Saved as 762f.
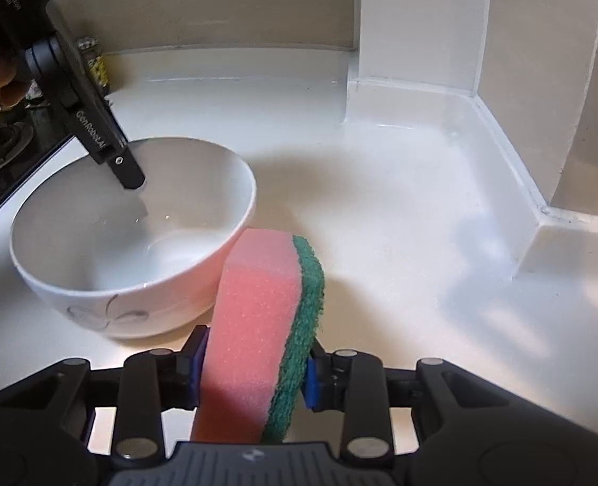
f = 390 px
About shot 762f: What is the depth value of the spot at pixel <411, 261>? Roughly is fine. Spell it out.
Twenty-nine centimetres.
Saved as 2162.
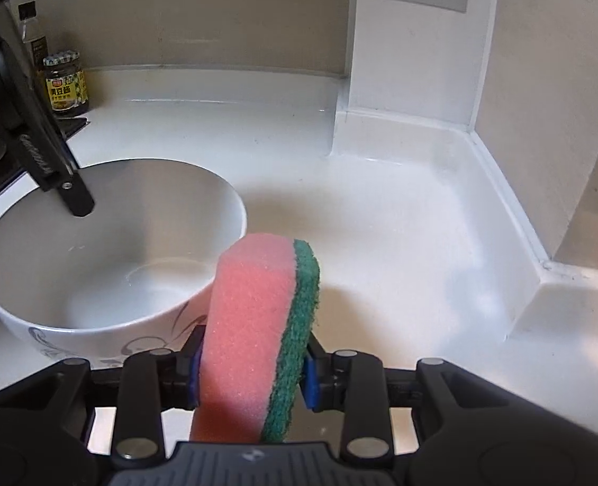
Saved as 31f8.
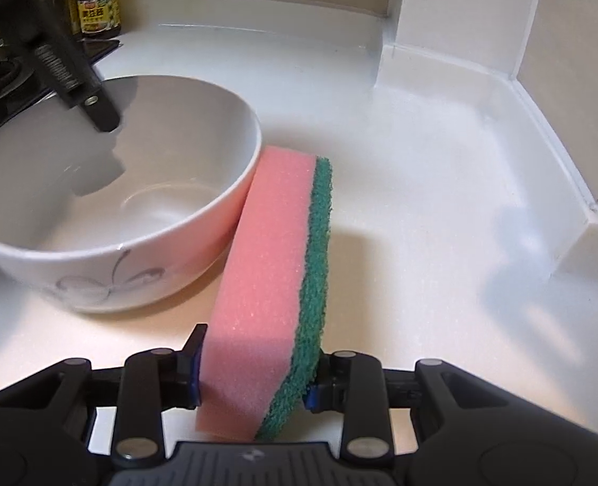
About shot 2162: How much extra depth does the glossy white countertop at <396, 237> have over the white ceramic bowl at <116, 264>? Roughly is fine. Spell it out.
Eight centimetres.
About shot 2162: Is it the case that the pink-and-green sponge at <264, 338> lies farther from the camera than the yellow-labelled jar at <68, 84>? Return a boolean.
False
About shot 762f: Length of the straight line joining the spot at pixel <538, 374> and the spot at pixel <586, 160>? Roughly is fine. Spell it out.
Fifteen centimetres.
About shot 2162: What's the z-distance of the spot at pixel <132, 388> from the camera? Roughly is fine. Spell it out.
Seven centimetres.
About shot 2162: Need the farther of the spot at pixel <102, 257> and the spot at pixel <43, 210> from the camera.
The spot at pixel <102, 257>.
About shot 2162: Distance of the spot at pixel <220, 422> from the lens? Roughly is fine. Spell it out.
Ten centimetres.
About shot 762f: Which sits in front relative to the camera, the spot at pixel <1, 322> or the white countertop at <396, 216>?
The spot at pixel <1, 322>.
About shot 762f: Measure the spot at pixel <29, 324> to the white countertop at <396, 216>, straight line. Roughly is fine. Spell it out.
Thirty centimetres.
